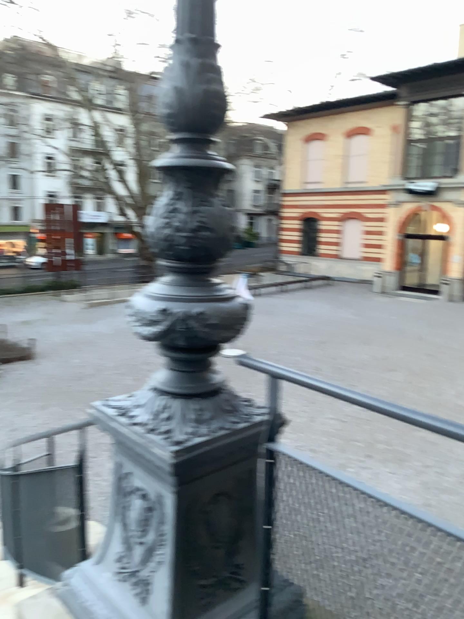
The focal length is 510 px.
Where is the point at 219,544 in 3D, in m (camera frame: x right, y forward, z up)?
(-0.04, 1.62, -0.77)

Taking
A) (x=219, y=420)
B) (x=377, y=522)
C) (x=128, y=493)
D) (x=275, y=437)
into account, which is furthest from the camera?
(x=128, y=493)

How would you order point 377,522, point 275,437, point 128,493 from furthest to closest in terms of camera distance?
point 128,493 > point 275,437 > point 377,522

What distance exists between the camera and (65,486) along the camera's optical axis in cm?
264

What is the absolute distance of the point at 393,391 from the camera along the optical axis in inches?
46.1

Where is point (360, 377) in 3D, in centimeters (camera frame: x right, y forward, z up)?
(32, 128, -19)

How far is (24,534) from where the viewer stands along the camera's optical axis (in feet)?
9.19

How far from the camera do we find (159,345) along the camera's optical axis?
60.4 inches

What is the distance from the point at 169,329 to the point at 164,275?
18 centimetres

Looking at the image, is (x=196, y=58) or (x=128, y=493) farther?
(x=128, y=493)

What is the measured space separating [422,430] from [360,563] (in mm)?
374

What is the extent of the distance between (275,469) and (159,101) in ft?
3.56

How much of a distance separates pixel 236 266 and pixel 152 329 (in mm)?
340

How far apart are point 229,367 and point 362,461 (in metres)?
0.53

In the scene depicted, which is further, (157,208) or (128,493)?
(128,493)

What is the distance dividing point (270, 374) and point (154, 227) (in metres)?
0.53

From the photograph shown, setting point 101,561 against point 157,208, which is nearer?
point 157,208

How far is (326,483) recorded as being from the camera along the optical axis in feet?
4.16

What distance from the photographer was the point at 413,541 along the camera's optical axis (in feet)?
3.58

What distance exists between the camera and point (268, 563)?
1464 mm

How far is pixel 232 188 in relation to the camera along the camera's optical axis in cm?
151

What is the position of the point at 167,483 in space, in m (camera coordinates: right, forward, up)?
(-0.18, 1.46, -0.52)

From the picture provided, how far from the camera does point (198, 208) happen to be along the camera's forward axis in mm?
1487
